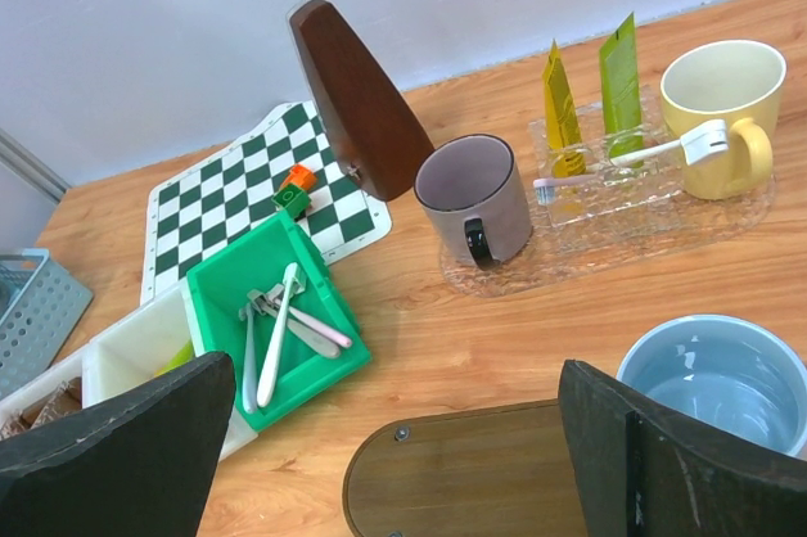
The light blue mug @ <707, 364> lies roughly 25.0 centimeters from the fingertips.
